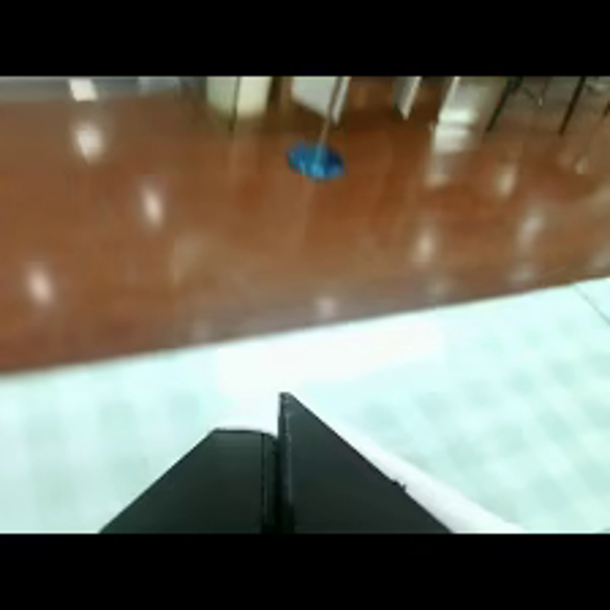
camera range to the surface at (121, 445) ... 27.0 inches.
camera range to the surface at (472, 453) ... 30.6 inches.
camera range to the surface at (516, 349) ... 36.3 inches.
camera range to the surface at (58, 382) ... 28.7 inches.
camera range to the surface at (543, 431) ... 32.5 inches.
camera range to the surface at (393, 401) ... 31.9 inches.
viewer distance to the surface at (592, 311) ... 40.2 inches.
